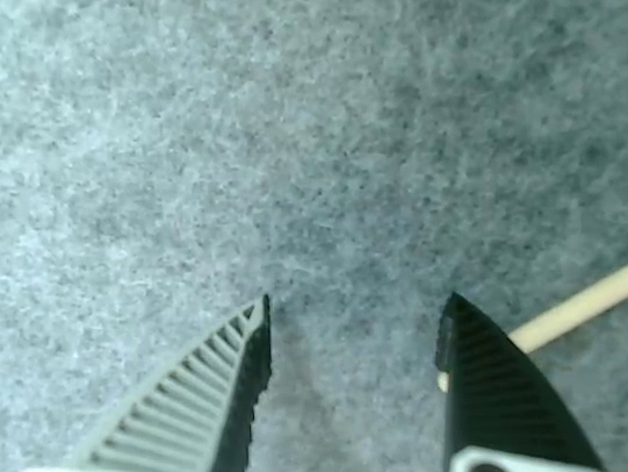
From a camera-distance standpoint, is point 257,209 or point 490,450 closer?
point 490,450

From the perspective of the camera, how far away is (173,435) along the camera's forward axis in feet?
0.274

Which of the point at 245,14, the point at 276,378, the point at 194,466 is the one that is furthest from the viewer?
the point at 276,378

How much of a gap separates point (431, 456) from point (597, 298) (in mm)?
56

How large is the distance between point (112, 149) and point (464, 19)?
0.271 feet

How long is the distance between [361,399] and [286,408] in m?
0.019

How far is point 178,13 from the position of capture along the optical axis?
11.2 cm

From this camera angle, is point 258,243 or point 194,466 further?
point 258,243

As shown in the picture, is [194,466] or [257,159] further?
[257,159]

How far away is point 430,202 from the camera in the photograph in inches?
4.66

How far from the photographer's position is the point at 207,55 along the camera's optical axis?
11.4 cm

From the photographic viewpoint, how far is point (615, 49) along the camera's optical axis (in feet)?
0.352

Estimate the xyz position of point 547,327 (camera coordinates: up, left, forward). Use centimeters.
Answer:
(-2.1, -5.3, 12.1)

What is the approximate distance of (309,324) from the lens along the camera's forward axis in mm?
127

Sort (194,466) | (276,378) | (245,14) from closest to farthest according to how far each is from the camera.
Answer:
1. (194,466)
2. (245,14)
3. (276,378)

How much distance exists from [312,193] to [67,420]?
89 millimetres

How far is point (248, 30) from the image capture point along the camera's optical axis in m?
0.112

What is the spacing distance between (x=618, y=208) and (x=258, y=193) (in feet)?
0.262

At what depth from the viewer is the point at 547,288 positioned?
0.397 ft

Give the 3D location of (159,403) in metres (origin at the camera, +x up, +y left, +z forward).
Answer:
(-0.029, 0.026, 0.090)

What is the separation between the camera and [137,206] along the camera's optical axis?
0.123m

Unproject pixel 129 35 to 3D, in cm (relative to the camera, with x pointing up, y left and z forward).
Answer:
(4.4, 4.0, 11.4)

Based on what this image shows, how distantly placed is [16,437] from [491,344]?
0.125 m
